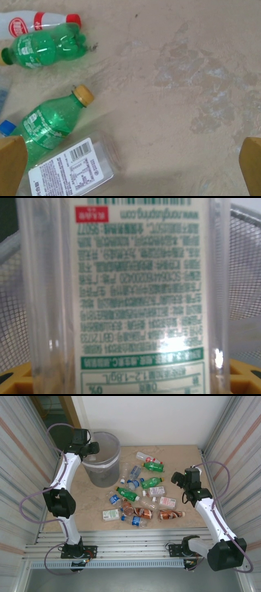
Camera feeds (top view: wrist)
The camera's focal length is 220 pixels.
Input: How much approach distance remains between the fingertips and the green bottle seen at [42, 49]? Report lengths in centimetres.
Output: Estimated 24.6 centimetres.
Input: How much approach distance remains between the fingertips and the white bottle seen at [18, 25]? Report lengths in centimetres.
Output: Estimated 30.9 centimetres.
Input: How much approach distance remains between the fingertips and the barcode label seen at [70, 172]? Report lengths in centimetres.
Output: Estimated 10.7 centimetres.
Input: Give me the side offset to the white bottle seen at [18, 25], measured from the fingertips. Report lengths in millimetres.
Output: Approximately 209 millimetres left.
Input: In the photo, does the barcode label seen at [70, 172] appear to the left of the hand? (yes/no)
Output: Yes.
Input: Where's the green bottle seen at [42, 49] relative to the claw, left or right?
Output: It's left for the green bottle seen at [42, 49].
